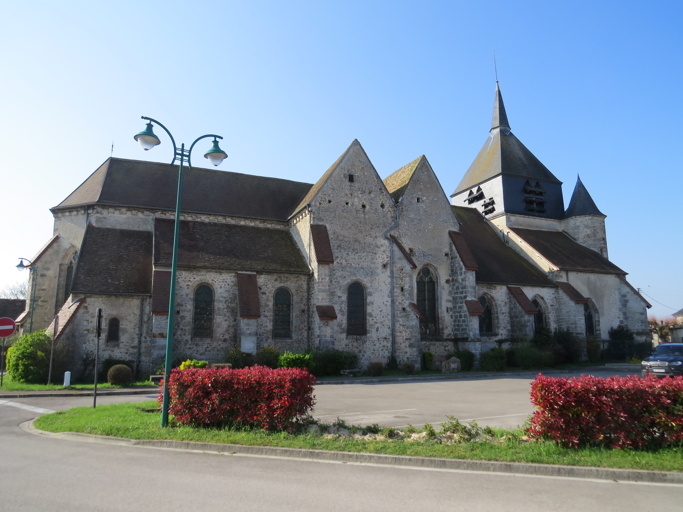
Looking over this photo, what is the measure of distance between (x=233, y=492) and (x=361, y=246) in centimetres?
2025

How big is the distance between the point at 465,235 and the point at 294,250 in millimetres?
13791

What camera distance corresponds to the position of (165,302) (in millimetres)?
21000

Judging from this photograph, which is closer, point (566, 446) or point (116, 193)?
point (566, 446)

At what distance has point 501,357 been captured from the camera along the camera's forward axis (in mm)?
26344

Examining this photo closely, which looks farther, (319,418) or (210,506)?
(319,418)

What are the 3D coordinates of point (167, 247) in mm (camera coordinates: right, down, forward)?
(-8650, -446, 23406)

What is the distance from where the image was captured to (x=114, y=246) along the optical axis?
23656 mm

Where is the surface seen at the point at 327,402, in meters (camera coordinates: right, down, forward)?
(-0.42, 4.49, 14.38)

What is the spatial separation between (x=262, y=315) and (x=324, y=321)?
3207 millimetres

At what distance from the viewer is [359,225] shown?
26.0m

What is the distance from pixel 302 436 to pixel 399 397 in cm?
752

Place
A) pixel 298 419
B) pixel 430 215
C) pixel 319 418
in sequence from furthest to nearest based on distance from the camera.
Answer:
1. pixel 430 215
2. pixel 319 418
3. pixel 298 419

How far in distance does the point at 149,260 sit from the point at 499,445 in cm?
2032

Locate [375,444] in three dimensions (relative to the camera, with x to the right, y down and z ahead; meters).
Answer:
(0.58, 3.24, 8.08)

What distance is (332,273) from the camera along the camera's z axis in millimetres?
24656

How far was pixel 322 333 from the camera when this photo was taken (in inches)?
908

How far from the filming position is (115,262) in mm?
22781

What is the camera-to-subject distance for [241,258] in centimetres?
2420

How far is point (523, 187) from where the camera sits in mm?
37719

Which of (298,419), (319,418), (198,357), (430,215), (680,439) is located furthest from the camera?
(430,215)

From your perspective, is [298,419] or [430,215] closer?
[298,419]

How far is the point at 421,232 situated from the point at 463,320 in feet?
18.6
